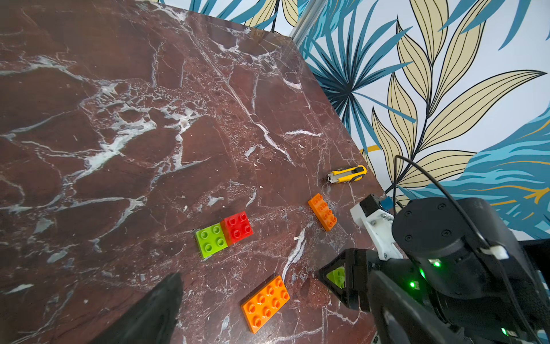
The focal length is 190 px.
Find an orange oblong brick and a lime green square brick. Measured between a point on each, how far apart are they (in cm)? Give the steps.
Orange oblong brick: pixel (323, 213), depth ≈ 37.6 cm
Lime green square brick: pixel (210, 239), depth ≈ 24.8 cm
Gap across the image ≈ 17.8 cm
Depth gap = 37.6 - 24.8 = 12.8 cm
Distance = √(gap across the image² + depth gap²) = √(17.8² + 12.8²) = 21.9 cm
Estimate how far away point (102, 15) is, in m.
0.31
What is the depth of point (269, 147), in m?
0.39
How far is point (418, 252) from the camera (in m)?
0.16
